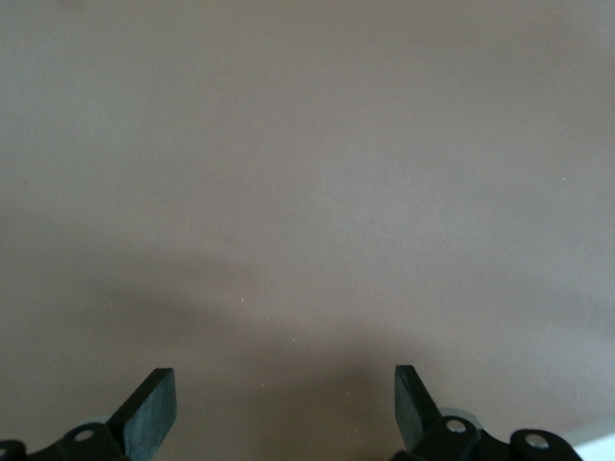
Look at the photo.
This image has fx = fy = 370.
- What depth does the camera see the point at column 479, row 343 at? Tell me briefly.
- Somewhere near 38.4 cm.
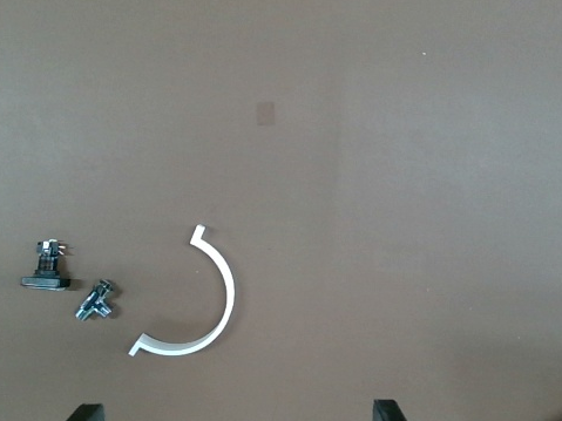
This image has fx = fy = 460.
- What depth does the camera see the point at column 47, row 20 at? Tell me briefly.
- Somewhere near 57.6 cm.
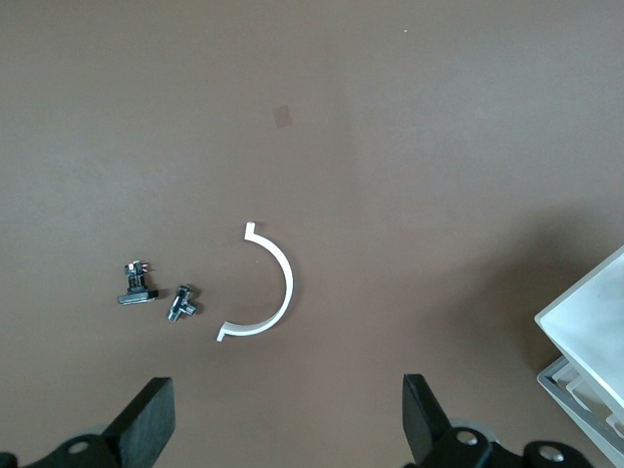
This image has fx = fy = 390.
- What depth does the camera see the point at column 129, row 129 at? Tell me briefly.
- Somewhere near 59.2 cm.
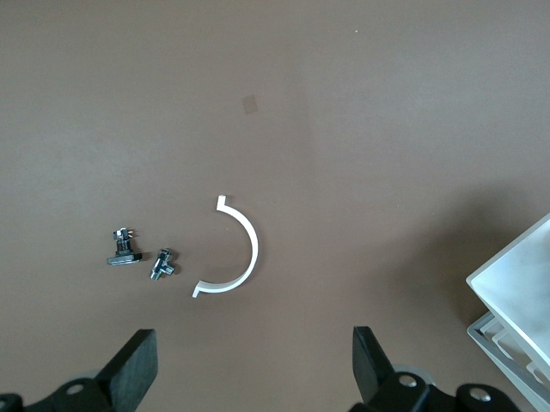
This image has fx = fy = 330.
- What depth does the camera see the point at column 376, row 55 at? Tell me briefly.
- Somewhere near 55.0 cm.
